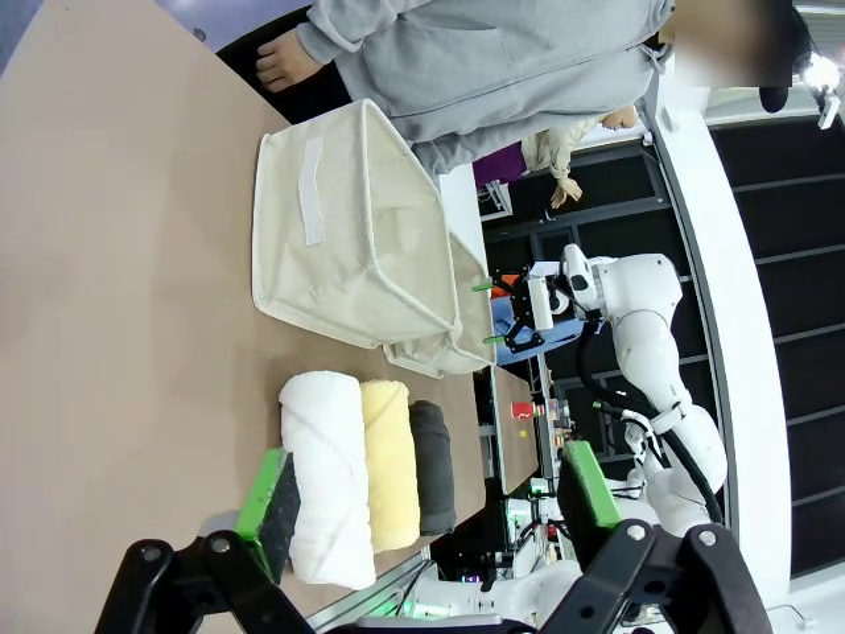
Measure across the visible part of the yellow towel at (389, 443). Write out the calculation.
Actual size ≈ 20.8 cm
Endpoints: (385, 381), (397, 548)
Size in the image = √((397 - 385)² + (548 - 381)²) = 167 px
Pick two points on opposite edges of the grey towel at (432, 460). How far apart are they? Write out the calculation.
Actual size ≈ 20.9 cm
Endpoints: (427, 401), (439, 534)
Size in the image = √((439 - 427)² + (534 - 401)²) = 134 px
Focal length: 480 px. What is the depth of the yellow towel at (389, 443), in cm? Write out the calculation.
Depth = focal length · actual size / size in the image = 480 · 20.8 / 167 = 59.8 cm
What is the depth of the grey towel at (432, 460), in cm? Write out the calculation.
Depth = focal length · actual size / size in the image = 480 · 20.9 / 134 = 74.9 cm
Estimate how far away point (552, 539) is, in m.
2.605
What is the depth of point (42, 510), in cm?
20.8
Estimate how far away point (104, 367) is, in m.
0.281
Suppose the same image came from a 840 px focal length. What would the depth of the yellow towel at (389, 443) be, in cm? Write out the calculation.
Depth = focal length · actual size / size in the image = 840 · 20.8 / 167 = 104.6 cm
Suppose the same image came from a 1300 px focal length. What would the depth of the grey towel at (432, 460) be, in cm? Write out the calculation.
Depth = focal length · actual size / size in the image = 1300 · 20.9 / 134 = 202.8 cm
